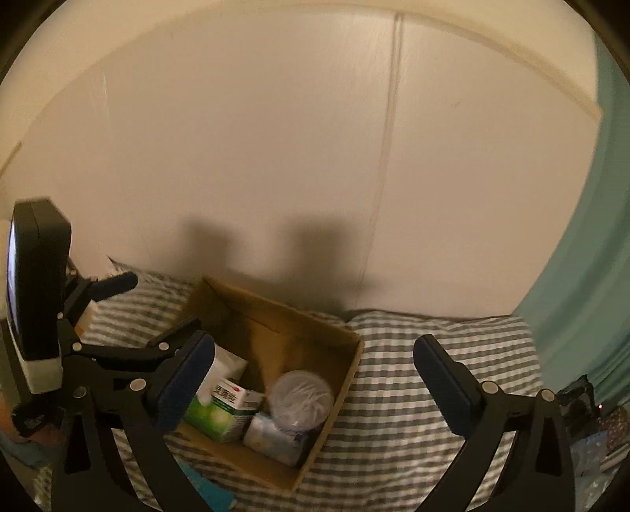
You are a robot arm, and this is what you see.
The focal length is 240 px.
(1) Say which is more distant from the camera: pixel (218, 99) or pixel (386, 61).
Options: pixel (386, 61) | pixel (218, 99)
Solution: pixel (218, 99)
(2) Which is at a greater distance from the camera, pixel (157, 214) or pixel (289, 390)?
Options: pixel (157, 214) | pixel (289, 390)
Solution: pixel (157, 214)
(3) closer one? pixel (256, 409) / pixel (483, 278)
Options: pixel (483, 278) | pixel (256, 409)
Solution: pixel (256, 409)
